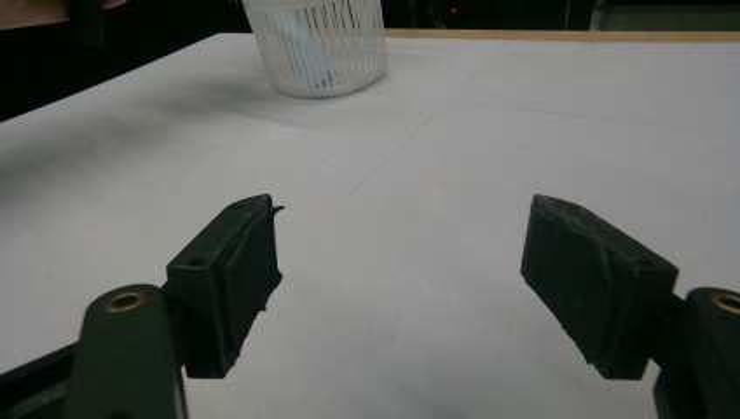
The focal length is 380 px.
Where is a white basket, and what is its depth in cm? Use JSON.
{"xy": [316, 48], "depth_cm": 32.7}
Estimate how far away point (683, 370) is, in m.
0.065
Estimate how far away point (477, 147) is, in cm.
25.2
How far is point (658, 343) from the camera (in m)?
0.070
